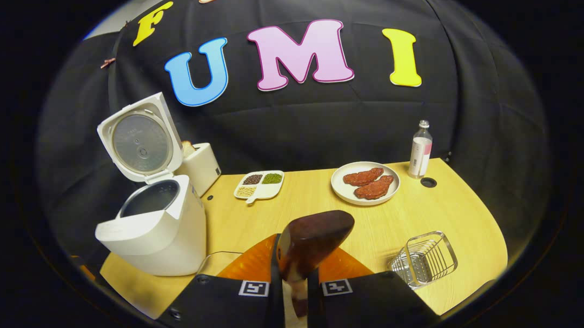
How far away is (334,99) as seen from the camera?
58.5cm

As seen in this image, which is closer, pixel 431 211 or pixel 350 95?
pixel 431 211

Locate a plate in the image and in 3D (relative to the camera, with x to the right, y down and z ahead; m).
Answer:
(340, 187), at (0.137, 0.077, 0.476)

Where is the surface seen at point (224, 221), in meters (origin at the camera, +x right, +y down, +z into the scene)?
(-0.184, 0.180, 0.425)

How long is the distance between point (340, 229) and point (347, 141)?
2.122 ft

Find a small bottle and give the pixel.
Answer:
[420,149]

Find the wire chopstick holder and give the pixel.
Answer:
(424, 265)

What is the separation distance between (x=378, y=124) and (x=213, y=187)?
69.9 cm

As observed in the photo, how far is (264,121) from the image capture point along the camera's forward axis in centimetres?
64.6

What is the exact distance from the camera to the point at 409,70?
0.49m

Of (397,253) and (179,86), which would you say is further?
(179,86)

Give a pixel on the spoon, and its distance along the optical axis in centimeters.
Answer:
(313, 239), 6.3 centimeters

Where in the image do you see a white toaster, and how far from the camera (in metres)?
[199, 166], 0.551 metres

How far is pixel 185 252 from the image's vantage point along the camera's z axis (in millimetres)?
236

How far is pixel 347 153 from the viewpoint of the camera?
0.69 metres

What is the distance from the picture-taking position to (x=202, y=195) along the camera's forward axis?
56.0 cm

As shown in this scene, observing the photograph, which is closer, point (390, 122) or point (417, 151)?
point (417, 151)

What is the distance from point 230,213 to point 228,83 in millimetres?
528

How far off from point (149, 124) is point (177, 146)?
0.348 feet

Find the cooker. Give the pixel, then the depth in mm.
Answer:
(153, 230), 189 mm

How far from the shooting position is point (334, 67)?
0.52 metres

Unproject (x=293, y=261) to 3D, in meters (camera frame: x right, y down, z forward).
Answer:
(0.001, 0.052, 0.070)

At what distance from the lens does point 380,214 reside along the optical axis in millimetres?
358
